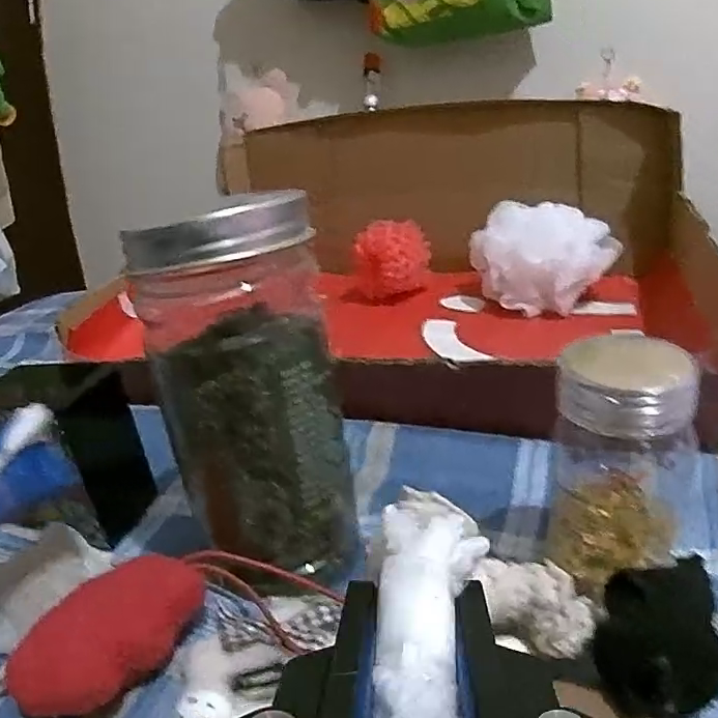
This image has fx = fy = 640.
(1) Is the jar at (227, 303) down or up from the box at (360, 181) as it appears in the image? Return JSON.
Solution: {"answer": "down"}
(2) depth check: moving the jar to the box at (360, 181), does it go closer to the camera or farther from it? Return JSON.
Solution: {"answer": "farther"}
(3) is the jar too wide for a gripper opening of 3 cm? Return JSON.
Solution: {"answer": true}
